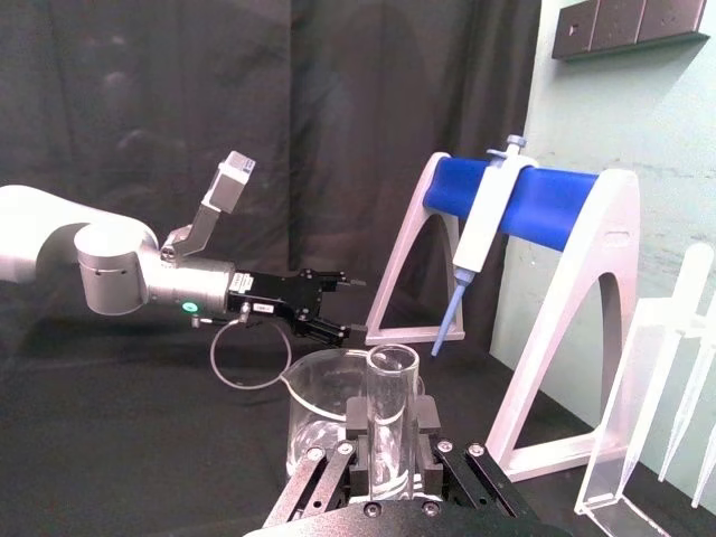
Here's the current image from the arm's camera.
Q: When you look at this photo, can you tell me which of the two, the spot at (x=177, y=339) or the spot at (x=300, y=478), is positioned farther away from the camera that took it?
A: spot at (x=177, y=339)
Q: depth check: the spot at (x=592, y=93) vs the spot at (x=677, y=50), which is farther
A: spot at (x=592, y=93)
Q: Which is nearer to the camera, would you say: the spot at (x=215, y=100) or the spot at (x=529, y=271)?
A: spot at (x=215, y=100)
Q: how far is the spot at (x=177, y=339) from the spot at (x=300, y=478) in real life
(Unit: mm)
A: 507
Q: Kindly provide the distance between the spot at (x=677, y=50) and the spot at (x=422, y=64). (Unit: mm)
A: 429
